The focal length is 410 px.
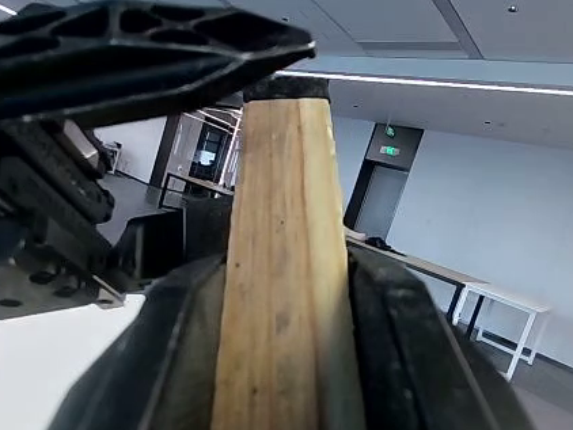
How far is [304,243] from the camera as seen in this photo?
0.277ft

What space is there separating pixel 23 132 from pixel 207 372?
0.088 m

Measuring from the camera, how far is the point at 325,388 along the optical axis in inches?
2.71

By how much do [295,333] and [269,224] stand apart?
24mm

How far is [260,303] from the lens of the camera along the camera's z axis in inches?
3.07

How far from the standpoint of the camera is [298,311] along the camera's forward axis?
76 millimetres

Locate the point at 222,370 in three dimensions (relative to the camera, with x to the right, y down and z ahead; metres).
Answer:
(-0.011, 0.027, 0.072)

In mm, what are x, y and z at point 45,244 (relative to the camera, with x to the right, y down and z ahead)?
(-63, 8, 111)

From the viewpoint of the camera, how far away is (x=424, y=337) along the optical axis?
60 millimetres

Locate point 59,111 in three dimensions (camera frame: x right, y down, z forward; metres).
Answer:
(-0.047, -0.021, 0.087)

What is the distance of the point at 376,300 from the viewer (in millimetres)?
70

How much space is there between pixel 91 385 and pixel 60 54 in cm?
6.3

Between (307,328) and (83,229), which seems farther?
(83,229)

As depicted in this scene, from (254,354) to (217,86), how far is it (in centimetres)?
5.6

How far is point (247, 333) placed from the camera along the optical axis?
0.075 metres

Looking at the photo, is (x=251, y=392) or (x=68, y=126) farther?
(x=68, y=126)

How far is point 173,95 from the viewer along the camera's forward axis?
0.088 meters

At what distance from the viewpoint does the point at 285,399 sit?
0.069m

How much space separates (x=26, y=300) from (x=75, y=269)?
1.5 centimetres

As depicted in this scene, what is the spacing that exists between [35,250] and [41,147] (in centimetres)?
3.2

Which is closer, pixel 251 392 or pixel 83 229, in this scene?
pixel 251 392
